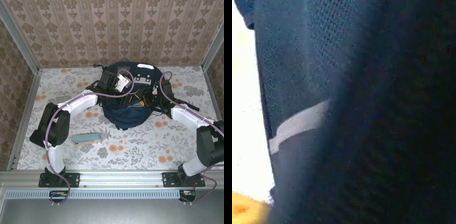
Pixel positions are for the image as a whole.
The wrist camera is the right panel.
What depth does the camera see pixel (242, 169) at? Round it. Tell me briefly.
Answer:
52 centimetres, roughly.
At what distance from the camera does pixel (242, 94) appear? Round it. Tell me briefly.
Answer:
Looks like 49 centimetres.
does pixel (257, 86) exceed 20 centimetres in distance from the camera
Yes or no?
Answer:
yes
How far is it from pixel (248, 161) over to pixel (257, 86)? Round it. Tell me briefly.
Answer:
10 centimetres
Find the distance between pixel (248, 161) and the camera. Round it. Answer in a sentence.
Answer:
It's about 50 centimetres away.
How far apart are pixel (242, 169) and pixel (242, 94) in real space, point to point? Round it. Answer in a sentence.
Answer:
My estimate is 10 centimetres.
